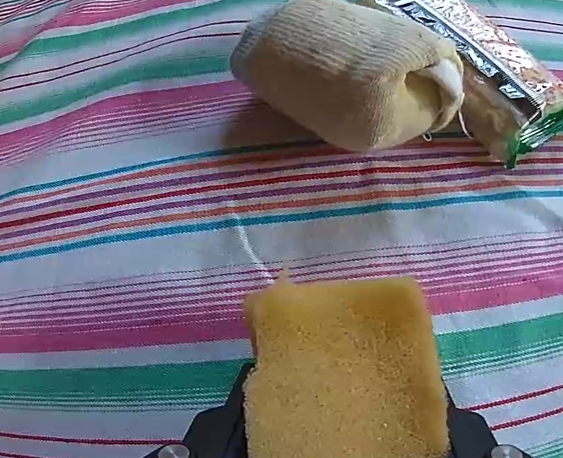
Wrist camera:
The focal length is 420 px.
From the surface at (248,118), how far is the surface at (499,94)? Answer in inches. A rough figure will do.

4

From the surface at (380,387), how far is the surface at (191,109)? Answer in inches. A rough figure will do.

6

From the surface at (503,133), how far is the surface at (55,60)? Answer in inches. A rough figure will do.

9

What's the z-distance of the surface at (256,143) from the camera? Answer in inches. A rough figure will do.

7

